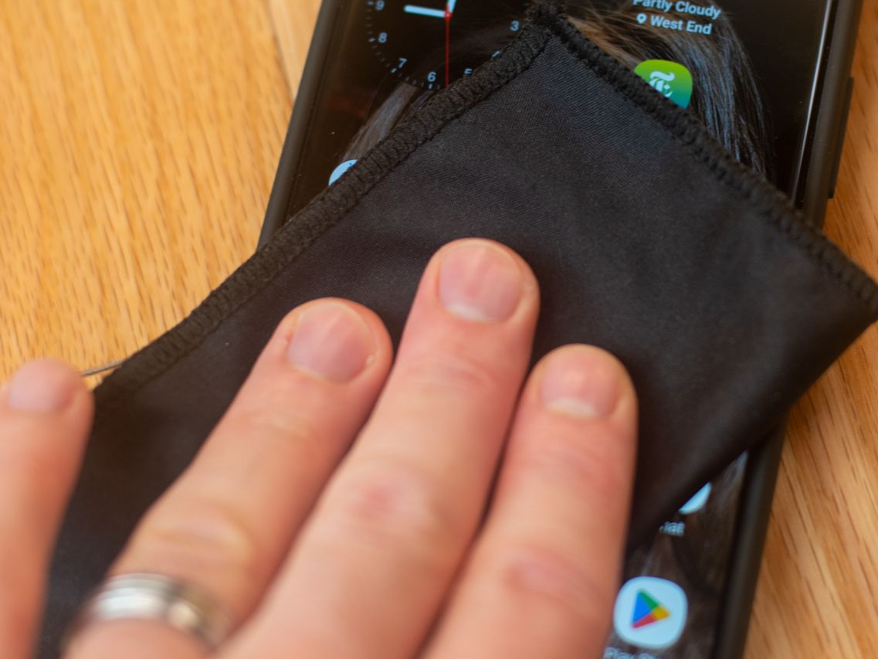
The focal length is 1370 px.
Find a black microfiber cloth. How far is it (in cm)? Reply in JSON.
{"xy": [583, 241], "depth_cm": 18.4}
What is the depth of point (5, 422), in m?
0.166
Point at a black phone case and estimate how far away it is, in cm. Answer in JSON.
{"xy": [806, 184], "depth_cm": 20.6}
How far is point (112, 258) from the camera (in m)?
0.214
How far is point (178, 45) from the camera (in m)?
0.228
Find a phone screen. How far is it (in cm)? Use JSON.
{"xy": [655, 16], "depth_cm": 21.8}
